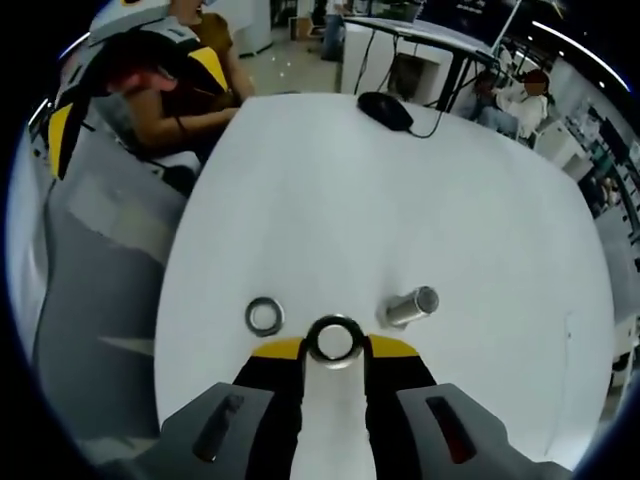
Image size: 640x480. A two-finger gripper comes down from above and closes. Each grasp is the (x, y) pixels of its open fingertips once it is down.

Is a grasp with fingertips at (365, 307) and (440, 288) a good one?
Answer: Yes

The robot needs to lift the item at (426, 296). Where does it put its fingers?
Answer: [[400, 276], [412, 341]]

